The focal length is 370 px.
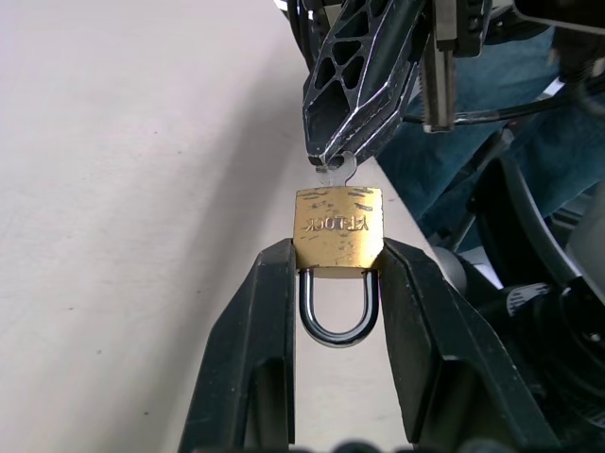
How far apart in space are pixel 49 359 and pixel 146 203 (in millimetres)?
89

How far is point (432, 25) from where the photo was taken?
0.123m

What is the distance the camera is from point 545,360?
11.11 inches

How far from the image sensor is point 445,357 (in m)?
0.059

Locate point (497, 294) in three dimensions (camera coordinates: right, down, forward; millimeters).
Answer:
(194, 67, 366)

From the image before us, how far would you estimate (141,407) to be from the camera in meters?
0.136

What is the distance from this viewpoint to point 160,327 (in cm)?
15.7

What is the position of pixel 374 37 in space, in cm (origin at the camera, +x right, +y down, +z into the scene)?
(2.0, -5.2, 10.0)

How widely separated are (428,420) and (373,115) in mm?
75

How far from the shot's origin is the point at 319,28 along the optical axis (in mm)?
134

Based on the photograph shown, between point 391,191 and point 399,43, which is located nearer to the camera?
point 399,43

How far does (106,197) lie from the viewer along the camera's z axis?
0.629ft

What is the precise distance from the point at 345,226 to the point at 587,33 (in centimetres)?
12.8

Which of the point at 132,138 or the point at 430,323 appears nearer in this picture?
the point at 430,323

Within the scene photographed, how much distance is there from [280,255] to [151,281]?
105 mm

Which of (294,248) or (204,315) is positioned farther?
(204,315)

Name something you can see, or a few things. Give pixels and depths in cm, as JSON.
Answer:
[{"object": "small silvery key", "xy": [337, 169], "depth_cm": 10.1}, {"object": "brass padlock", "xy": [337, 225], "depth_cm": 9.0}]

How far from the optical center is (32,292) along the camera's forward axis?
0.488ft
